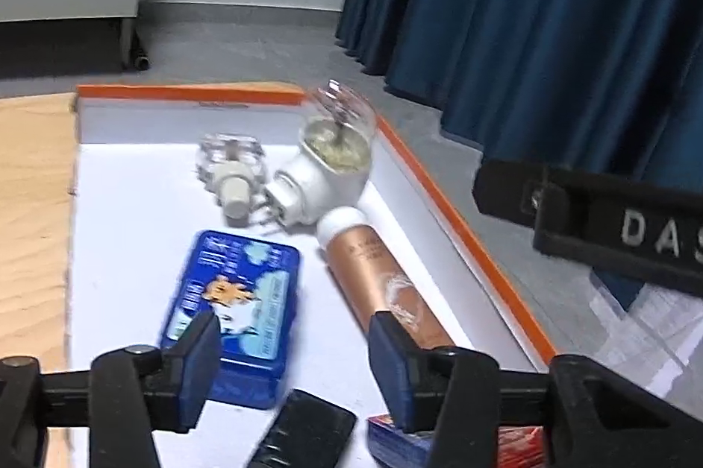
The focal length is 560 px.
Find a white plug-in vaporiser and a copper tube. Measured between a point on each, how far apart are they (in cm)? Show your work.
White plug-in vaporiser: pixel (327, 166), depth ≈ 34.8 cm
Copper tube: pixel (380, 278), depth ≈ 31.1 cm
Gap across the image ≈ 7.1 cm
Depth gap = 34.8 - 31.1 = 3.7 cm
Distance = √(gap across the image² + depth gap²) = √(7.1² + 3.7²) = 8.0 cm
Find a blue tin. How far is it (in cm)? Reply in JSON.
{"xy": [234, 300], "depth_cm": 26.6}
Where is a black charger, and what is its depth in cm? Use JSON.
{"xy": [301, 442], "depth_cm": 21.6}
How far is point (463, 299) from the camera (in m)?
0.325
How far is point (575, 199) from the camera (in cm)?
10.8
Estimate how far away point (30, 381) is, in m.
0.087
